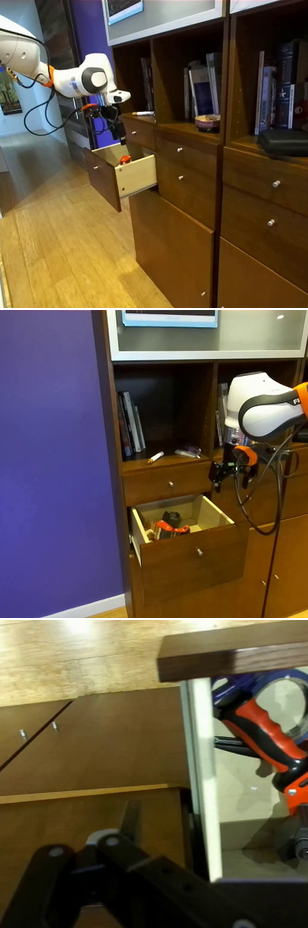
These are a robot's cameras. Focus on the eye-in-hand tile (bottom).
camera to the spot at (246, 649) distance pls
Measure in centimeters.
21.3 centimeters.
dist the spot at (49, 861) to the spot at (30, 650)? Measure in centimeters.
121.3 centimeters.
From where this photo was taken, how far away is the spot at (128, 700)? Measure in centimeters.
104.5 centimeters.
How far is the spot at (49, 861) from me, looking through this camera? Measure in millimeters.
104 millimeters.
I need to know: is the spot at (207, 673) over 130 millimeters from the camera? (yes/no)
Yes.
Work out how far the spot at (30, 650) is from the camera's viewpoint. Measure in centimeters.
114.6 centimeters.
